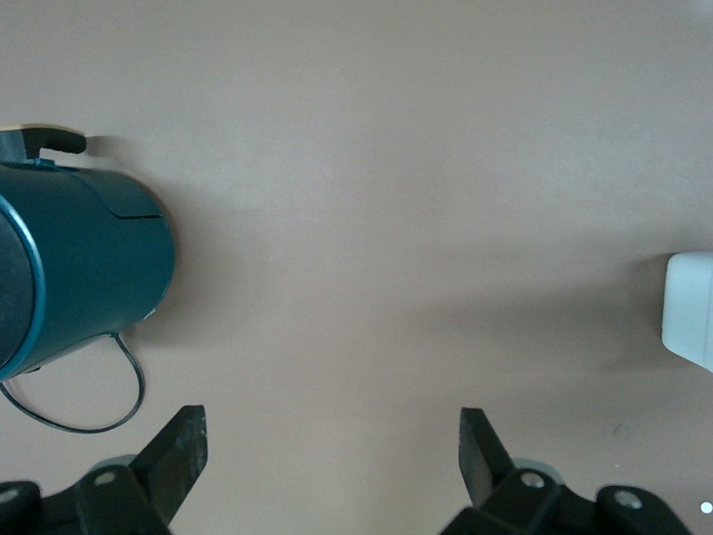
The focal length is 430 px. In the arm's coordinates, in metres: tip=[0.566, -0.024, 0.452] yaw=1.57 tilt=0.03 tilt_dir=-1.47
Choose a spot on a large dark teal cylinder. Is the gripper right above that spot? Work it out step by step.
Large dark teal cylinder: pixel (78, 268)
Going straight down, the gripper lands at: (362, 286)
Gap right in the image ≈ -0.270 m
Gap up in the image ≈ 0.049 m
Image right, in the arm's axes = (cos(yaw), sin(yaw)) = (cos(1.57), sin(1.57)) = (0.001, 1.000)
Image up, in the arm's axes = (-sin(yaw), cos(yaw)) = (-1.000, 0.001)
Move = gap right × image right + gap up × image up = -0.270 × (0.001, 1.000) + 0.049 × (-1.000, 0.001) = (-0.049, -0.270) m
Target = tip + move = (0.566, -0.024) + (-0.049, -0.270) = (0.517, -0.294) m
Length of the move = √((-0.049)² + (-0.270)²) = 0.274 m
Lined up (within 0.02 m)? 0.274 ≥ 0.02, so no
